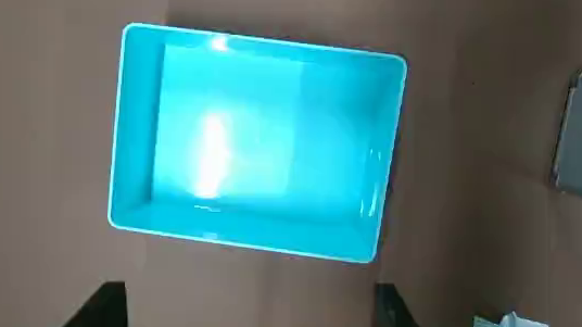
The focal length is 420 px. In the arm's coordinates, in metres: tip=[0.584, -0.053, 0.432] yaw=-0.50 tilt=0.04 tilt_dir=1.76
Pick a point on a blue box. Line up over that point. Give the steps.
Blue box: pixel (256, 141)
Where the gripper would land: (281, 160)
Gap right in the picture: about -0.033 m
Gap up in the picture: about 0.027 m
Picture right, in the arm's axes = (cos(yaw), sin(yaw)) = (cos(-0.50), sin(-0.50)) = (0.878, -0.479)
Picture up, in the arm's axes = (-sin(yaw), cos(yaw)) = (0.479, 0.878)
Move = gap right * picture right + gap up * picture up = -0.033 * (0.878, -0.479) + 0.027 * (0.479, 0.878) = (-0.016, 0.040) m
Goal = tip + move = (0.584, -0.053) + (-0.016, 0.040) = (0.568, -0.013) m
Distance to move = sqrt((-0.016)^2 + 0.040^2) = 0.043 m
Lined up before moving (within 0.02 m)? 0.043 >= 0.02, so no
